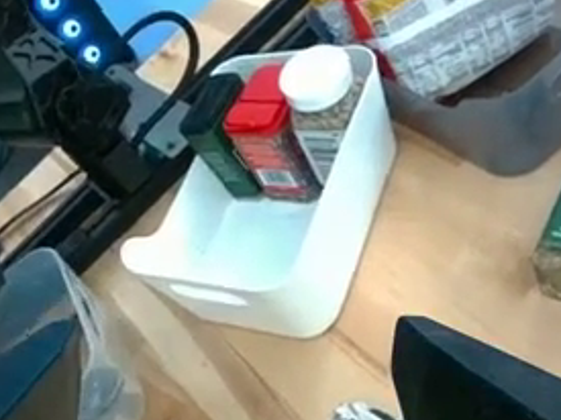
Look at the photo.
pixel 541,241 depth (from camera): 38 centimetres.
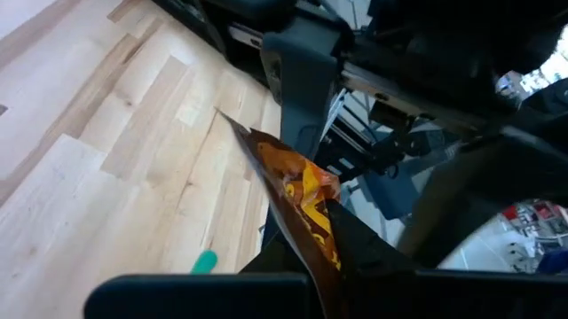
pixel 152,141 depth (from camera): 34 centimetres.
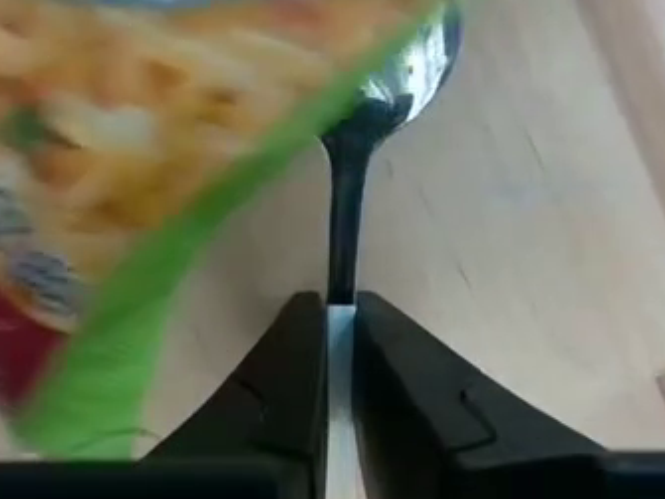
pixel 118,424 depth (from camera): 10 centimetres.
